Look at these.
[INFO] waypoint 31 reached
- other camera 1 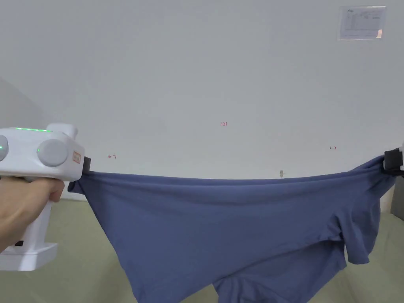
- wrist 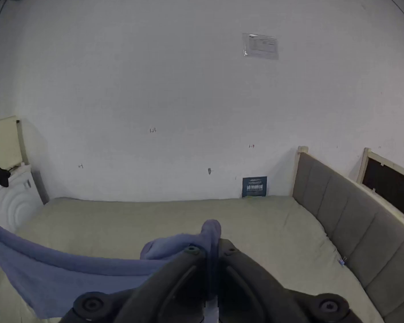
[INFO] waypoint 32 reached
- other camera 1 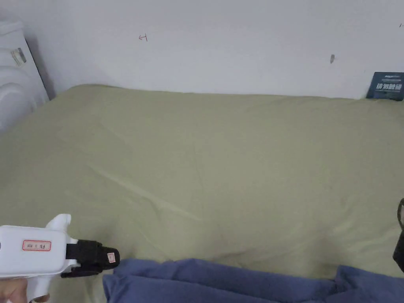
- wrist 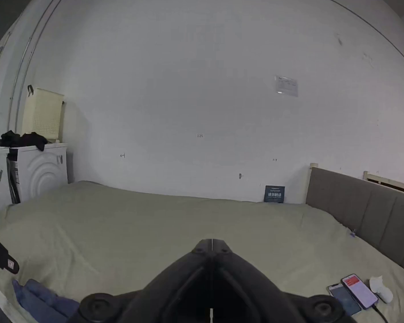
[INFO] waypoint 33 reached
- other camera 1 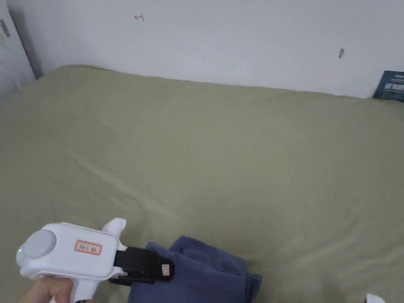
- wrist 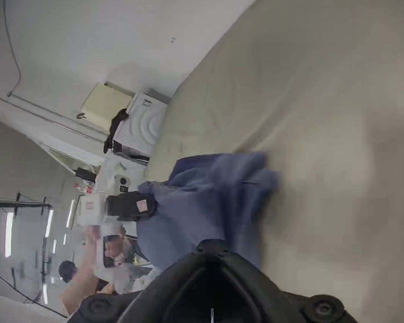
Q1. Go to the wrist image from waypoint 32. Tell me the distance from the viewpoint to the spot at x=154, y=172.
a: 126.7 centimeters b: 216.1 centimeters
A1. a

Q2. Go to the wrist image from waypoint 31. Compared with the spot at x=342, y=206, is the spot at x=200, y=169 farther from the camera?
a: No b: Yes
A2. b

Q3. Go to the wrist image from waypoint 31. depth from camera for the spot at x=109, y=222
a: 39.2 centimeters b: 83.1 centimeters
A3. b

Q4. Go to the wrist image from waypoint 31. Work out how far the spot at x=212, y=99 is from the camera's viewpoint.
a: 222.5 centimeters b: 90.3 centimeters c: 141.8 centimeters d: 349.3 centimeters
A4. b

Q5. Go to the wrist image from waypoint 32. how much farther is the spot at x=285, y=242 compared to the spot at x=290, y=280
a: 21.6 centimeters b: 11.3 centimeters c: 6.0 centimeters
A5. a

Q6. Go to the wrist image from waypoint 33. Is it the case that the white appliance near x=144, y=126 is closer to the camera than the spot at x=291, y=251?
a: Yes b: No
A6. b

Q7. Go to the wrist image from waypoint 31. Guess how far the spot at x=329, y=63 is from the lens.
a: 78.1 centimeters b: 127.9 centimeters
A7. a

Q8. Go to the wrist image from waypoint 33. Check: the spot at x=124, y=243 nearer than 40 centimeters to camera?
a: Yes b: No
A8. a

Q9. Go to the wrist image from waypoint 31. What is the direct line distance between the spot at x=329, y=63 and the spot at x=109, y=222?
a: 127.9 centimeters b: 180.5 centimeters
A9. b

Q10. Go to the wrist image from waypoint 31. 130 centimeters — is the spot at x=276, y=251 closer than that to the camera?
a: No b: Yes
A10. b

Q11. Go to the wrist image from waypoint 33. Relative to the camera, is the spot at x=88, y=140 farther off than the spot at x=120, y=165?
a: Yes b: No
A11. a

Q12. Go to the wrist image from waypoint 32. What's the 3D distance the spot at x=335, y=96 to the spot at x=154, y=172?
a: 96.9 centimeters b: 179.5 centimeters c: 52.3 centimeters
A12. b

